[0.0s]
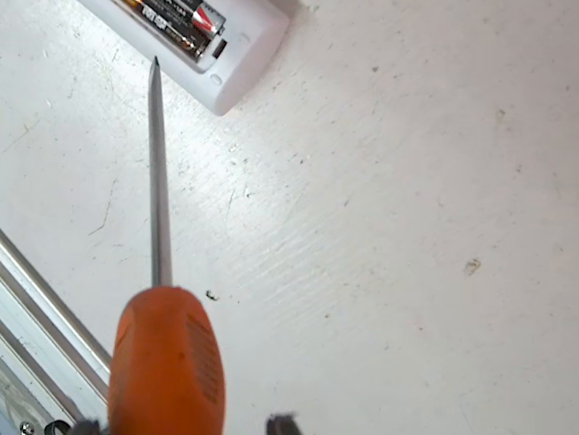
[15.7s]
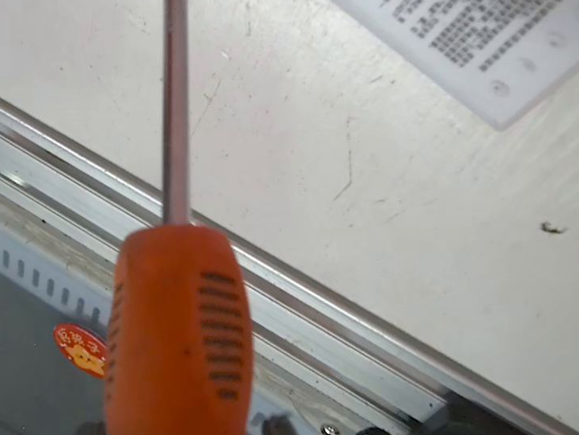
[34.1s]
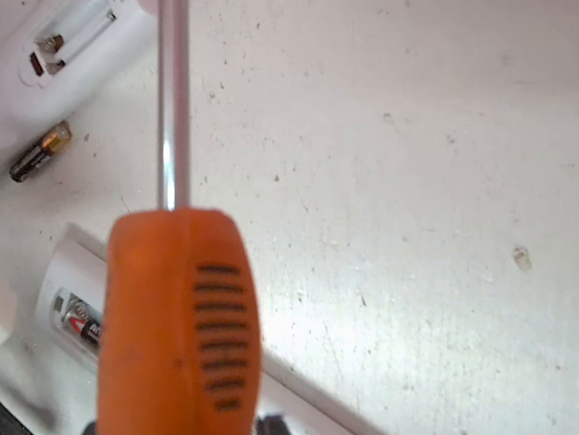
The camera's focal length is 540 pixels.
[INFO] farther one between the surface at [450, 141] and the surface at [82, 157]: the surface at [82, 157]
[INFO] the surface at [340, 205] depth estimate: 9.0 in
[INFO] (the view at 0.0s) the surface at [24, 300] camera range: 11.9 in
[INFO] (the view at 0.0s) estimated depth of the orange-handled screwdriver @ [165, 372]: 3.8 in
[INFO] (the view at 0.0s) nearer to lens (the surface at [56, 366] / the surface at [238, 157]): the surface at [238, 157]
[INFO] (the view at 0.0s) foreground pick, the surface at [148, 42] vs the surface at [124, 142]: the surface at [148, 42]
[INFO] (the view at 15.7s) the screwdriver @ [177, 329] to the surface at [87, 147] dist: 7.4 in
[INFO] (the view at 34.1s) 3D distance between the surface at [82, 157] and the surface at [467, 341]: 7.4 in
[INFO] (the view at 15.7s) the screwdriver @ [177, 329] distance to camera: 3.1 in
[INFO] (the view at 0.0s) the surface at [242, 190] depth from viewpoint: 10.2 in
